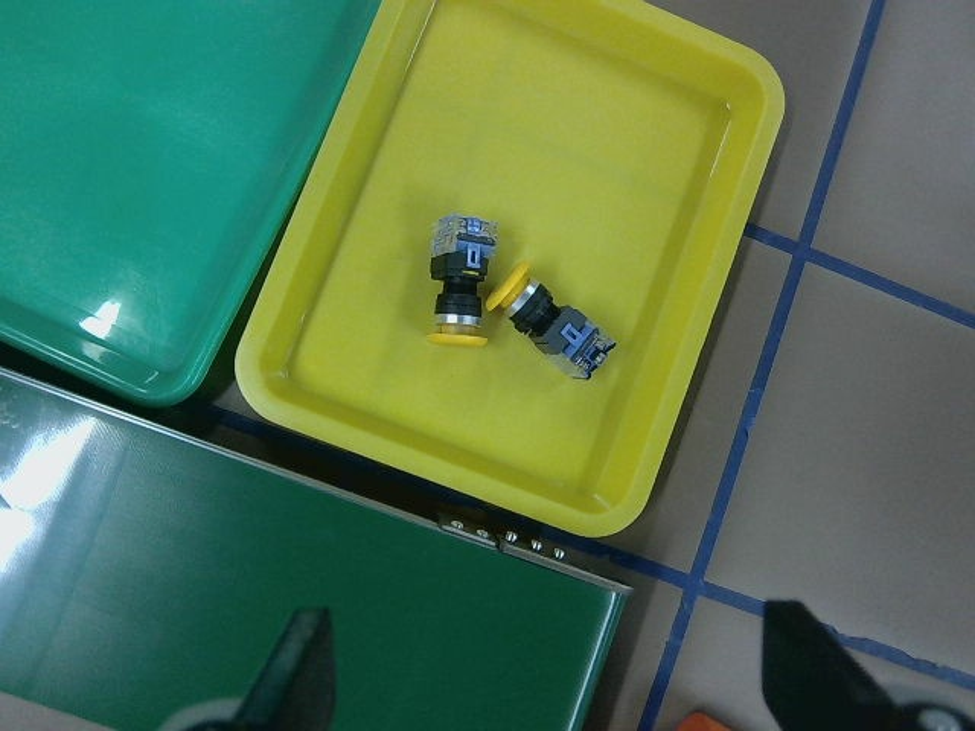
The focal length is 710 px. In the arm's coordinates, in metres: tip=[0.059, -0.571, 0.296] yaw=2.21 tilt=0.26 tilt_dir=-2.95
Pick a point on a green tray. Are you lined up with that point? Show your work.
Green tray: pixel (163, 122)
Going straight down, the gripper lands at: (463, 514)
Offset right in the picture ≈ -0.186 m
Offset up in the picture ≈ 0.248 m
Picture right, in the arm's axes = (cos(yaw), sin(yaw)) = (cos(2.21), sin(2.21)) = (-0.597, 0.803)
Picture up, in the arm's axes = (-sin(yaw), cos(yaw)) = (-0.803, -0.597)
Move = offset right × picture right + offset up × picture up = -0.186 × (-0.597, 0.803) + 0.248 × (-0.803, -0.597) = (-0.088, -0.297) m
Target = tip + move = (0.059, -0.571) + (-0.088, -0.297) = (-0.029, -0.868) m
Length of the move = √((-0.088)² + (-0.297)²) = 0.310 m
Lined up (within 0.02 m)? 0.310 ≥ 0.02, so no
